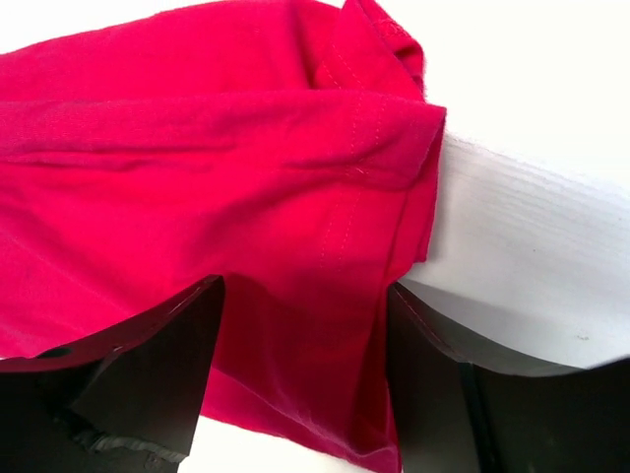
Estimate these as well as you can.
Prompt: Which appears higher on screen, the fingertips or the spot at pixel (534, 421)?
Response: the fingertips

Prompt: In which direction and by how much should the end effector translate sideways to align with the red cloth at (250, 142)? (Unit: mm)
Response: left by 16

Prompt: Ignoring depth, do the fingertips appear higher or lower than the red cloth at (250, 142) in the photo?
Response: lower

